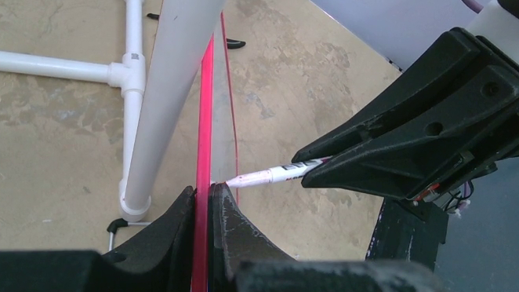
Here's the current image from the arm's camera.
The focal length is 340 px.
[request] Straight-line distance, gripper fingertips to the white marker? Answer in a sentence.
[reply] I estimate 7.7 centimeters.
